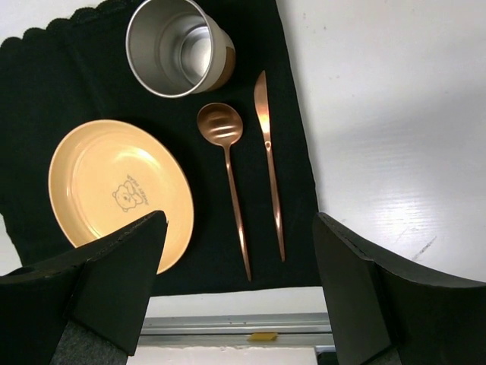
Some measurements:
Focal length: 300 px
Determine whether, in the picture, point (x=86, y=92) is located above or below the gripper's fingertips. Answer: Above
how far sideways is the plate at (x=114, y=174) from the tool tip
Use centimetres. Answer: Left: 16.6 centimetres
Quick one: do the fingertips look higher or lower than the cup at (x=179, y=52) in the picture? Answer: Lower
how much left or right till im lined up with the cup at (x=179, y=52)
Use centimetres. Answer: Left: 6.8 centimetres
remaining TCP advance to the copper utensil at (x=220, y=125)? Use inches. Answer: 6.5 inches
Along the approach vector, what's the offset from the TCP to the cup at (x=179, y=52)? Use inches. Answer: 8.4 inches
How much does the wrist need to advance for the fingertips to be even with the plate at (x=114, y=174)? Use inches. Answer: 6.4 inches
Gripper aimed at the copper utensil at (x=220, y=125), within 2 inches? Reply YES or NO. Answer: NO
